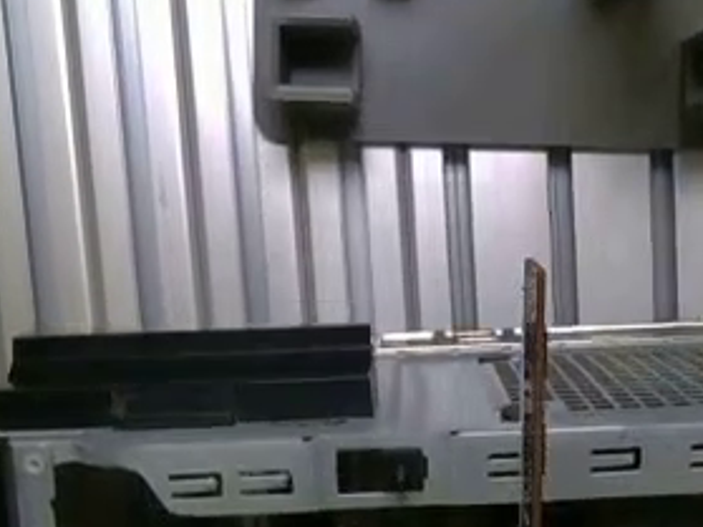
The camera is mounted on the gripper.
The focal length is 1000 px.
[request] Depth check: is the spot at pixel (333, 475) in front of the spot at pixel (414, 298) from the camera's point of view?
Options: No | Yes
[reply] Yes
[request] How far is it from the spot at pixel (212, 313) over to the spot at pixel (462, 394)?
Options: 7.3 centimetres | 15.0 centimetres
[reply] 15.0 centimetres
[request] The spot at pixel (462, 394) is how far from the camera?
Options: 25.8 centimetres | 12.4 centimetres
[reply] 25.8 centimetres
